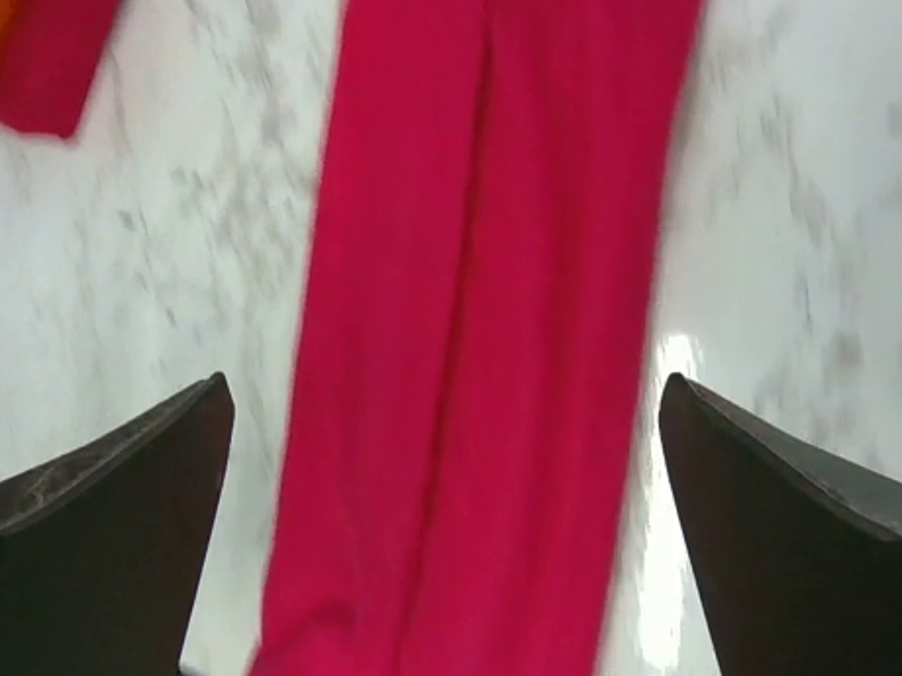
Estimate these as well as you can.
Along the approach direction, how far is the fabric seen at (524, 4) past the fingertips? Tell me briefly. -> About 8.5 inches.
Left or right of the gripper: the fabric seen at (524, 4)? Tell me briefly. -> right
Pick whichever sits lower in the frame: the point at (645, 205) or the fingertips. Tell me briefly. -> The fingertips are lower in the frame.
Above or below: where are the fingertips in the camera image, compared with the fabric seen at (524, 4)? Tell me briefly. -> The fingertips appear below the fabric seen at (524, 4) in the camera image.
